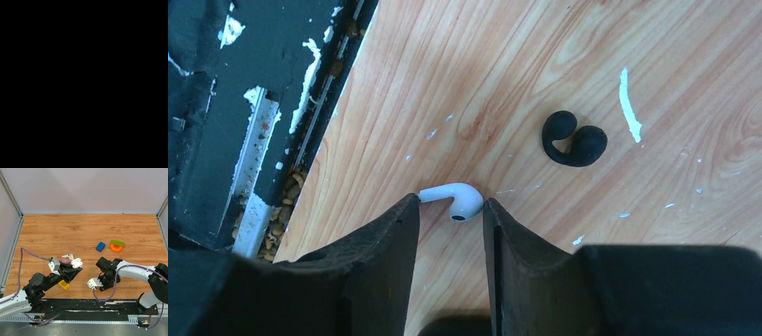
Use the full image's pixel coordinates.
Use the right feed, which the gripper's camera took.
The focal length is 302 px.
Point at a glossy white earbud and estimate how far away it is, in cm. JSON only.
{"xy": [461, 199], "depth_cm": 14.6}
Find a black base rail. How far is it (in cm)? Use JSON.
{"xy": [230, 116], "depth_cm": 14.0}
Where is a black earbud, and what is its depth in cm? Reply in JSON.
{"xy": [574, 140], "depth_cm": 12.8}
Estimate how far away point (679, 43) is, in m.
0.12
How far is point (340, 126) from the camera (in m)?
0.14
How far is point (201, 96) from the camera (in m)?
0.14
